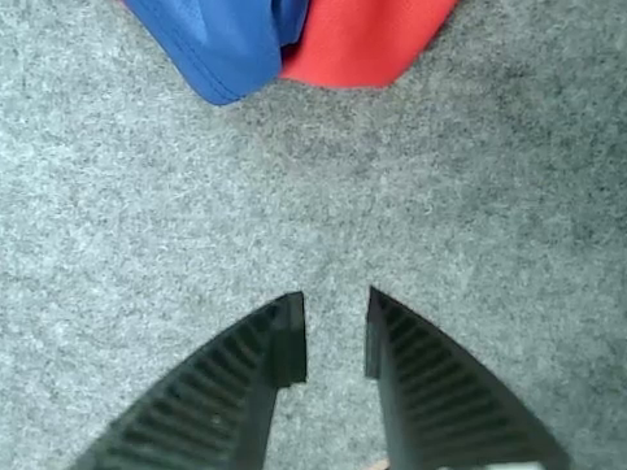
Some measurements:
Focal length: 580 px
the point at (x=591, y=136) distance from viewpoint (mm) ... 210
the point at (x=595, y=44) distance from viewpoint (mm) ... 204
the point at (x=358, y=188) distance from viewpoint (mm) ... 225
the point at (x=340, y=30) distance from viewpoint (mm) ... 175
